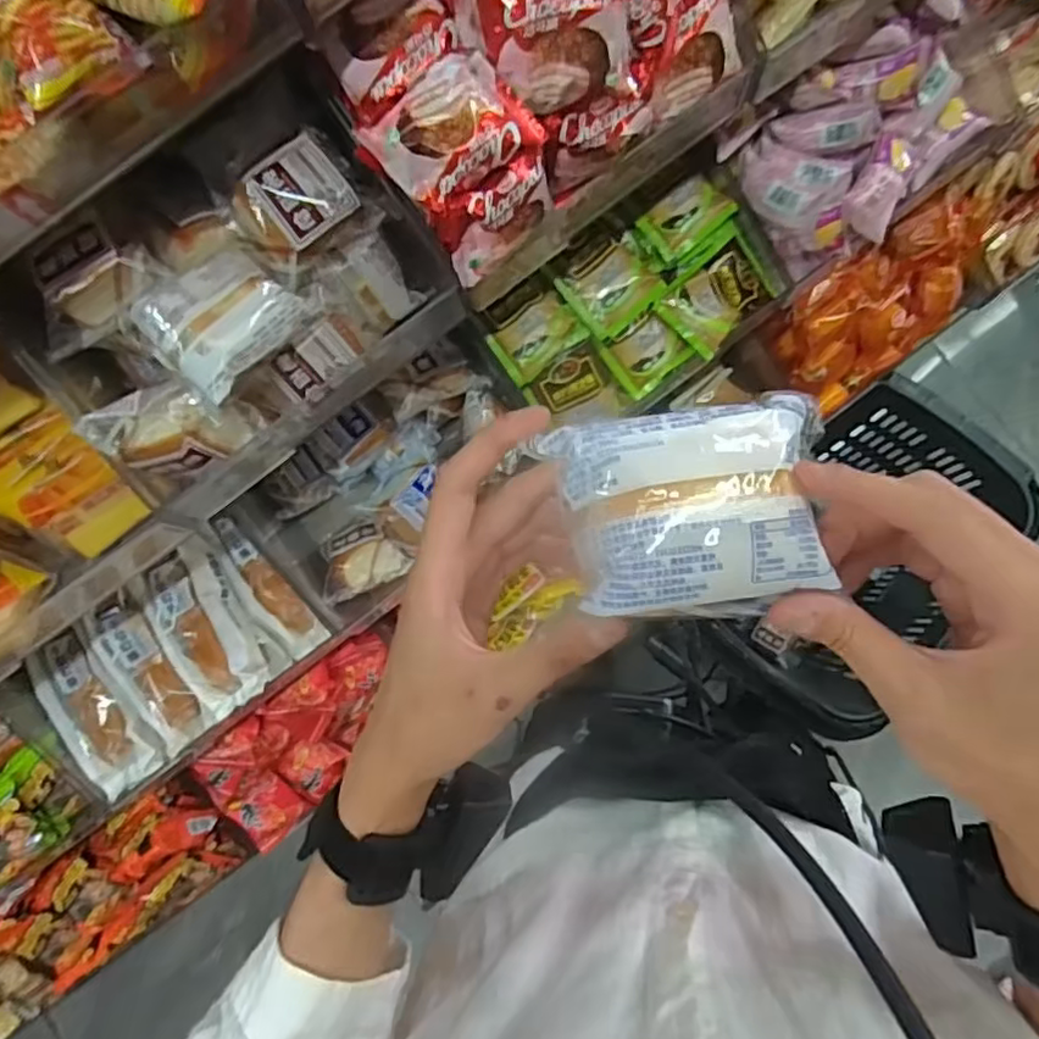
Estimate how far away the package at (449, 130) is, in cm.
50.8
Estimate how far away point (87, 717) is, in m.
0.76
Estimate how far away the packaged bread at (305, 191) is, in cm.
56.4
